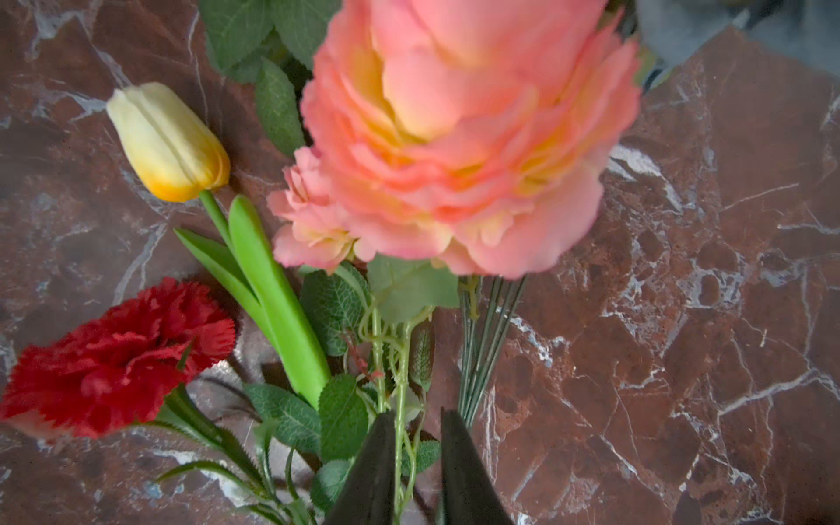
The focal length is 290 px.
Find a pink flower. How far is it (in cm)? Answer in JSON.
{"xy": [470, 104], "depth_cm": 5.0}
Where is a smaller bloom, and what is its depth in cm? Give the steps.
Pixel: (313, 241)
Edges: (287, 167), (321, 267)
Size in pixels = √((321 − 287)² + (267 − 167)²) = 106 px
Physical size ≈ 3.6 cm
Depth = focal length × physical size ÷ size in pixels = 290 × 3.6 ÷ 106 = 9.8 cm
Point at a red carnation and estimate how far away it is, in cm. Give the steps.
Pixel: (89, 385)
Edges: (92, 321), (141, 421)
Size in pixels = √((141 − 92)² + (421 − 321)²) = 111 px
Physical size ≈ 4.1 cm
Depth = focal length × physical size ÷ size in pixels = 290 × 4.1 ÷ 111 = 10.7 cm
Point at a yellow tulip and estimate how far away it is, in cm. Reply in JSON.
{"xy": [176, 154], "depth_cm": 11.5}
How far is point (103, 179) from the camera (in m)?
0.14
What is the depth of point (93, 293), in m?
0.14
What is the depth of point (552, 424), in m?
0.19
